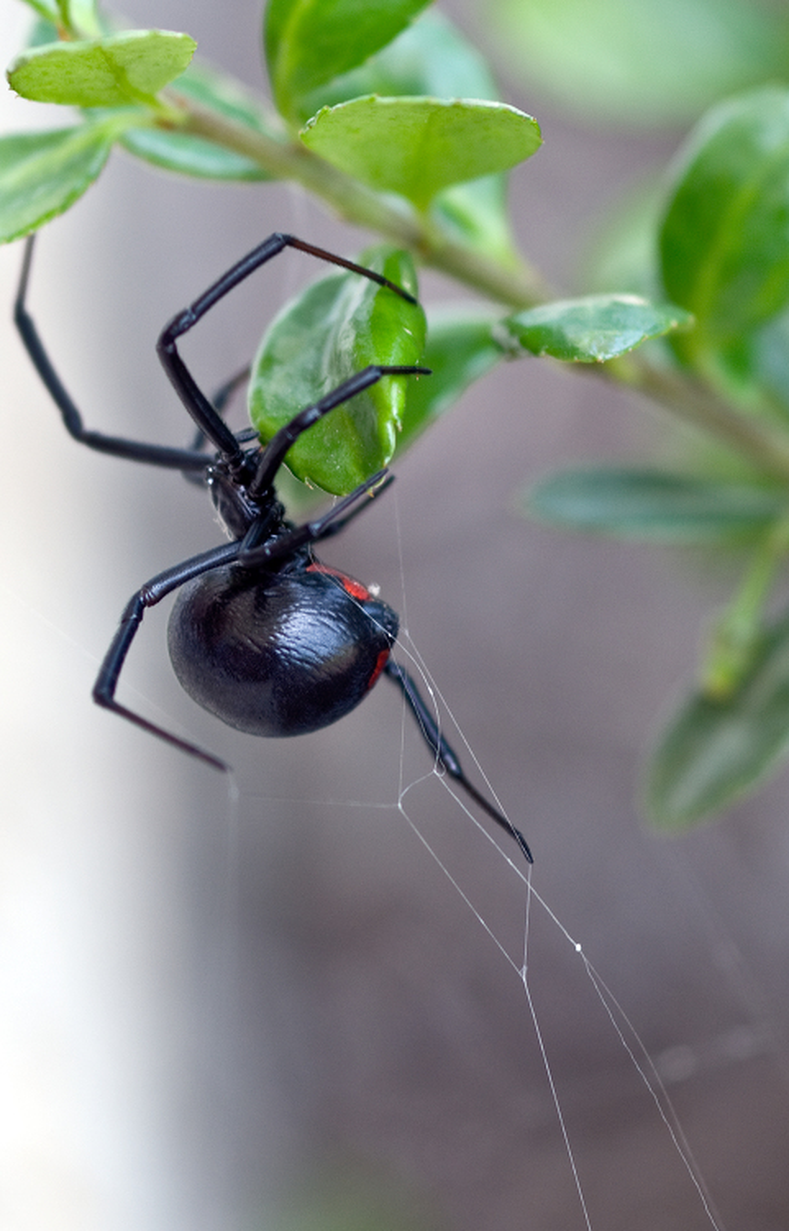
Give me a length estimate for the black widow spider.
3.5 cm
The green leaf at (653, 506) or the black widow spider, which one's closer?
the black widow spider
